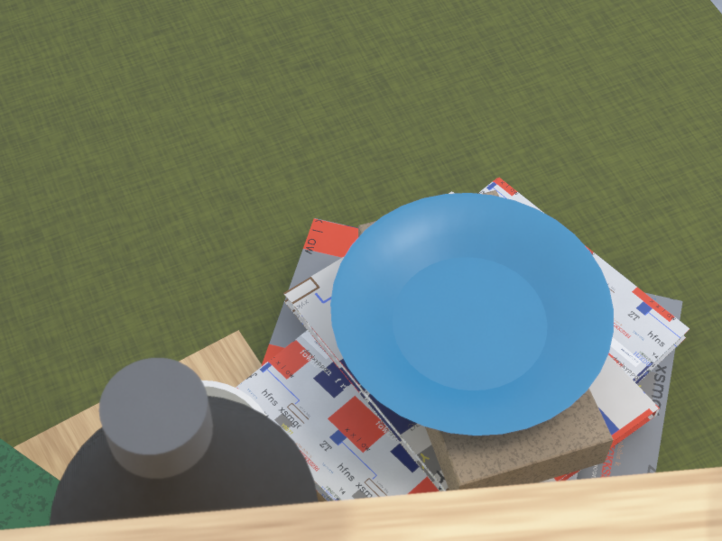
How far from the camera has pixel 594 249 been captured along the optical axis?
76.1 centimetres

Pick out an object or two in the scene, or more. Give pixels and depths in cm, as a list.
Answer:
- plate (472, 314): 65.3 cm

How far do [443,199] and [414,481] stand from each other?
5.79 inches

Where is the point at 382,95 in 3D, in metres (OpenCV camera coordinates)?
(0.014, -0.113, 0.825)

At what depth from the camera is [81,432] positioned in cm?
69.3

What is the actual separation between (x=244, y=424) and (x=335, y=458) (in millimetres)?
255

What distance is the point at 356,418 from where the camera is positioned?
2.186ft

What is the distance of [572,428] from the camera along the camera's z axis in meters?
0.623

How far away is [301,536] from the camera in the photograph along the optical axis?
0.292m

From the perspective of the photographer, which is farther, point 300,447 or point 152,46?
point 152,46

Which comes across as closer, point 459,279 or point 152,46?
point 459,279

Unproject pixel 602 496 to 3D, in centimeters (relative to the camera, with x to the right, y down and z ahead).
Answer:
(5.6, 5.2, 29.7)

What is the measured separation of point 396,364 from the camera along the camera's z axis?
0.632m

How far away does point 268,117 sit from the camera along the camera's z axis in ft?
2.670

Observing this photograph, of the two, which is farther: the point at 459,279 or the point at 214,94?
the point at 214,94

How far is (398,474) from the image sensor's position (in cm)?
64.9

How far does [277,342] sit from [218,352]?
0.127ft
